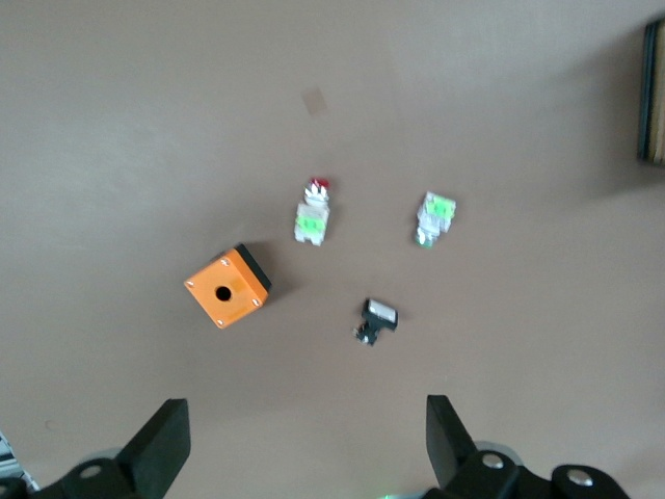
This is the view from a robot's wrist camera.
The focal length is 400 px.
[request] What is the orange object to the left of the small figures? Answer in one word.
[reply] Block
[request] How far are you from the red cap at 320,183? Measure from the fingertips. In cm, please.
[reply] 37.5 cm
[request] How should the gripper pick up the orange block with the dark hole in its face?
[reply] Close the fingers on two opposite sides of the block and lift it straight up.
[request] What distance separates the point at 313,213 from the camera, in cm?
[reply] 51.0 cm
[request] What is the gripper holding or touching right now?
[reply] The gripper isn't holding anything; its fingers are open and the space between them is empty.
